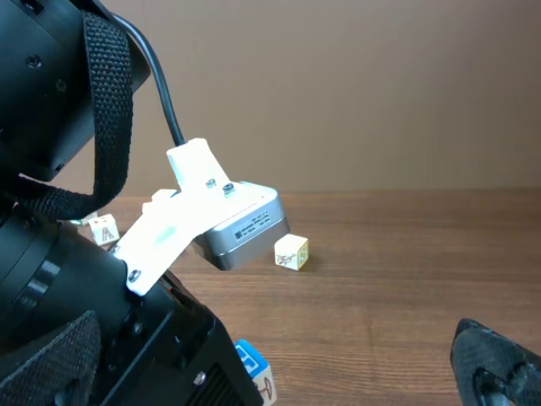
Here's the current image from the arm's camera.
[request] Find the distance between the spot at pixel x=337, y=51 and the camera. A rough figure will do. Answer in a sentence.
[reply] The camera sees the spot at pixel x=337, y=51 at a depth of 54cm.
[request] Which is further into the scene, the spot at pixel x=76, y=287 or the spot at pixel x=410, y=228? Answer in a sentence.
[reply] Measured from the camera, the farther of the spot at pixel x=76, y=287 and the spot at pixel x=410, y=228 is the spot at pixel x=410, y=228.
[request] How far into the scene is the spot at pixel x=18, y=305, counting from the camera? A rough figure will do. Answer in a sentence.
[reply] By my estimate, the spot at pixel x=18, y=305 is 12cm from the camera.
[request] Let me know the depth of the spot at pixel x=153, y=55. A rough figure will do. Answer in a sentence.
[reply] The photo places the spot at pixel x=153, y=55 at a depth of 14cm.
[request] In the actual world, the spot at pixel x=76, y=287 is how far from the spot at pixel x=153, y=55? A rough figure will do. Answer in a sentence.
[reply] The distance from the spot at pixel x=76, y=287 to the spot at pixel x=153, y=55 is 9cm.
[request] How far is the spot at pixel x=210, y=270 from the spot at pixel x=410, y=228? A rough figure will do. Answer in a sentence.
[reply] The straight-line distance between the spot at pixel x=210, y=270 and the spot at pixel x=410, y=228 is 28cm.
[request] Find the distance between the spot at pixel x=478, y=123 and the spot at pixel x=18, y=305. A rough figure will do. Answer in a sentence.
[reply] The spot at pixel x=478, y=123 and the spot at pixel x=18, y=305 are 63cm apart.
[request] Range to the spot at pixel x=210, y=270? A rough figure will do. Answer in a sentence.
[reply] The distance between the lens and the spot at pixel x=210, y=270 is 44cm.
